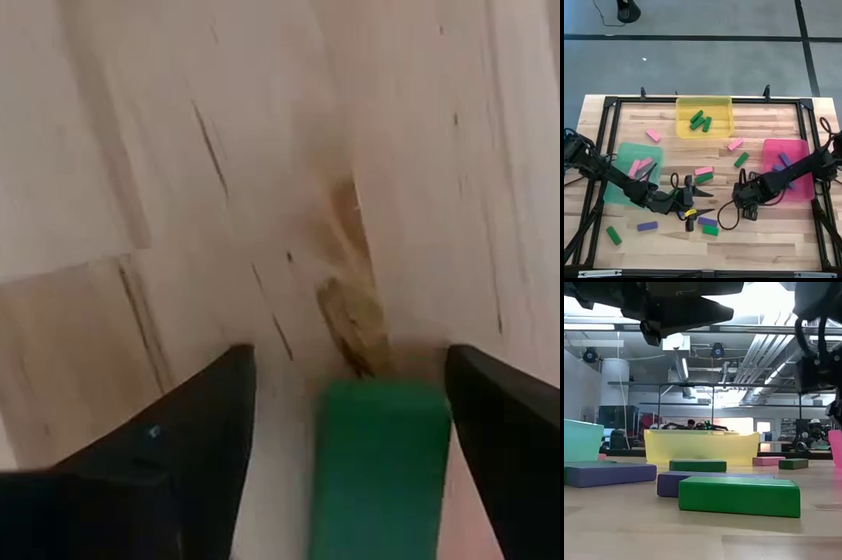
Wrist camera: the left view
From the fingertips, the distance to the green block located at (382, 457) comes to 2.0 cm.
